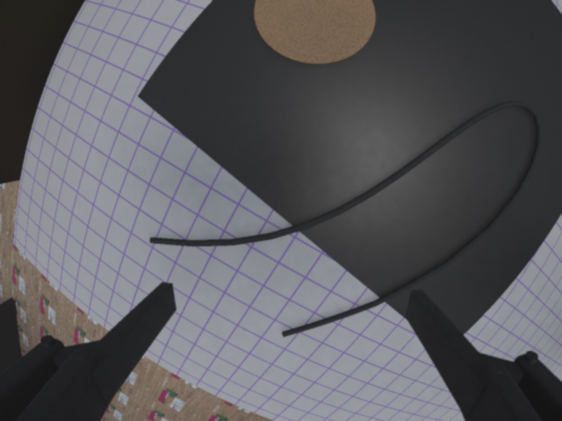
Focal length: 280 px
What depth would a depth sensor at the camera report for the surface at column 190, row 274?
0.231 m
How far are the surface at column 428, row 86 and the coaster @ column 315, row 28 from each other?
0.097 m
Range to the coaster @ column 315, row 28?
0.175 m
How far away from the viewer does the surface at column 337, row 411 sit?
0.258 m
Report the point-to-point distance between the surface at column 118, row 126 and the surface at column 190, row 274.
0.146 m
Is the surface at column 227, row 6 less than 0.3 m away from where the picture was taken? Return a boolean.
True
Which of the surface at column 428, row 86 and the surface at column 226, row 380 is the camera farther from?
The surface at column 226, row 380
